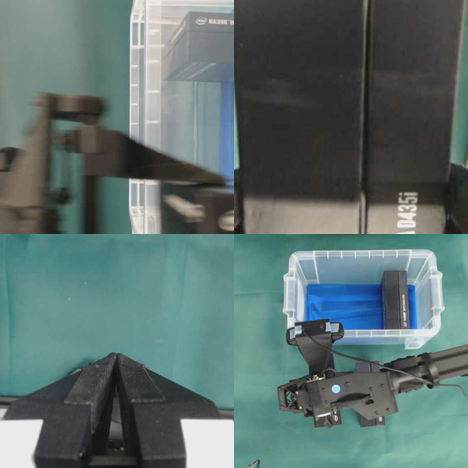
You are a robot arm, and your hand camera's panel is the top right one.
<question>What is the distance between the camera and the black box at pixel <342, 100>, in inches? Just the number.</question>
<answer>4.8</answer>
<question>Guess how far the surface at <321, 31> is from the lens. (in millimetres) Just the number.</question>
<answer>116</answer>
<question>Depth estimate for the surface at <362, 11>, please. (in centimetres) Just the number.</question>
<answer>11.5</answer>
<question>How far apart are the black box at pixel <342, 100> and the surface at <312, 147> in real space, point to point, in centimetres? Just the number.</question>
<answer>1.3</answer>
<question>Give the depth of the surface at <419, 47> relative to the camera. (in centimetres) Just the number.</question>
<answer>11.7</answer>
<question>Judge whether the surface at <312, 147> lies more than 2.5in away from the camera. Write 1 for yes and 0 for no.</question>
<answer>1</answer>
